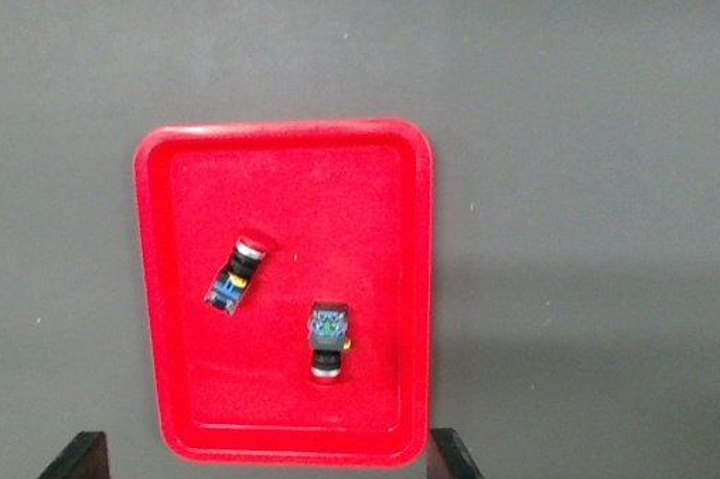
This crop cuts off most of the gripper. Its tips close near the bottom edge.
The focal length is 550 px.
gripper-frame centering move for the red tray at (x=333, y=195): right 4 cm, then up 9 cm
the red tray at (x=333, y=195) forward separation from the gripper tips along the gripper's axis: 35 cm
